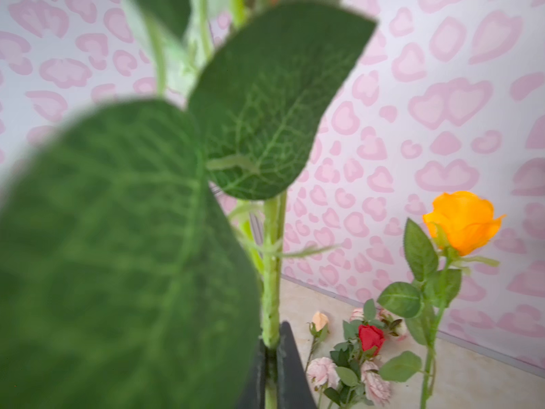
<question>How much distance separates the camera from the point at [446, 237]? In inches, please. A rough figure will do. Tell me briefly.</question>
<answer>The point at [446, 237] sits about 10 inches away.</answer>
<question>What is the depth value of the point at [355, 165]? In inches, please. A rough figure will do. Tell me briefly.</question>
<answer>The camera is 23 inches from the point at [355, 165].</answer>
<question>What is the distance between the camera and the point at [10, 125]? In inches, please. A rough figure will do. Tell me briefly.</question>
<answer>Looks like 18 inches.</answer>
<question>Is the point at [514, 208] more remote from the camera than the point at [413, 331]? Yes or no?</question>
<answer>yes</answer>
<question>How much distance lies between the point at [10, 125] and the point at [355, 165], point to point? In inches, please. A rough figure will do. Tell me briefly.</question>
<answer>It comes to 29 inches.</answer>
